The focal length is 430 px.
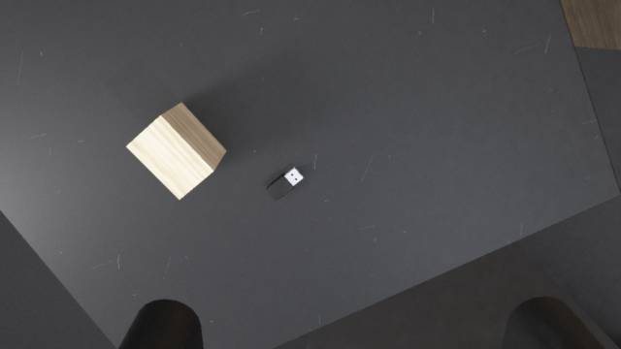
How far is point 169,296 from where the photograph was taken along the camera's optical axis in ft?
1.401

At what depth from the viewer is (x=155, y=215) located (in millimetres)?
399

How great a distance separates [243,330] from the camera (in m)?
0.441

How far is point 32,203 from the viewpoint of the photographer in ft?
1.292

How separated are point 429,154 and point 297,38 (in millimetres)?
150

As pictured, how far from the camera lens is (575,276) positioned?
131.8 centimetres

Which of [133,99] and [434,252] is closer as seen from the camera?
[133,99]

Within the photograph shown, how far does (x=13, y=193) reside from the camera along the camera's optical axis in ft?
1.282

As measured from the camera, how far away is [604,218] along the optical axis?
1254 millimetres

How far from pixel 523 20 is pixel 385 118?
0.131m

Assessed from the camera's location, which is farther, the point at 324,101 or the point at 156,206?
the point at 156,206

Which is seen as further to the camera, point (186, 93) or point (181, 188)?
point (186, 93)

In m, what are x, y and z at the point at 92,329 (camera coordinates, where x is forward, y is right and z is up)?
(1.372, -0.688, -0.489)

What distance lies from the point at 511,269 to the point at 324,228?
2.134 feet

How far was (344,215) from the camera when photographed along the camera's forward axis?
399 mm

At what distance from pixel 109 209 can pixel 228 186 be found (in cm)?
11.2

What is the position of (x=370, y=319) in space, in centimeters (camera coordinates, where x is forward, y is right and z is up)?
(97.4, 13.4, -32.5)
